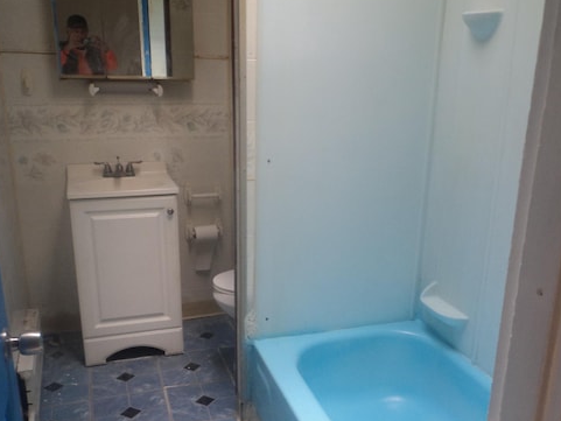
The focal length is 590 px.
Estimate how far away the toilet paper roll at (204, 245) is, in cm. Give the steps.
Endpoints: (204, 225), (209, 271)
Real size ≈ 27.1 cm
Size in pixels = √((209 - 204)² + (271 - 225)²) = 46 px
Depth = focal length · real size / size in pixels = 590 · 27.1 / 46 = 347.6 cm
